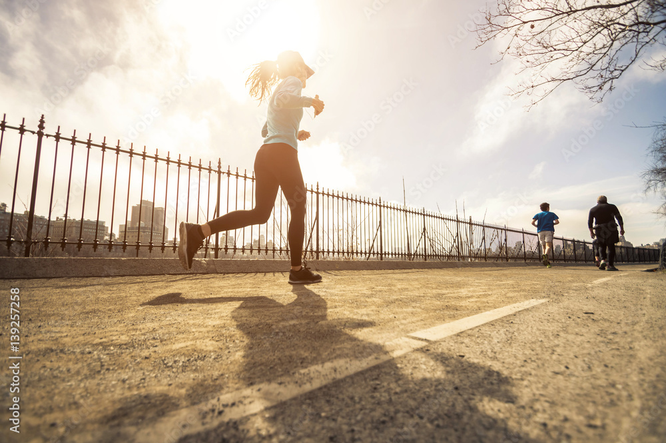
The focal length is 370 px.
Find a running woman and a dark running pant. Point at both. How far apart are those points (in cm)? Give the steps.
Running woman: at (272, 162), depth ≈ 300.9 cm
Dark running pant: at (266, 191), depth ≈ 304.0 cm
Offset in the image plane ≈ 23.6 cm
Depth offset = 304.0 - 300.9 = 3.1 cm
Straight-line distance = √(offset in the image plane² + depth offset²) = √(23.6² + 3.1²) = 23.8 cm
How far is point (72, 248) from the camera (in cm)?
403.4
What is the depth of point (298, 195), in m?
3.019
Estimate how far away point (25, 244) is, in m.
3.616
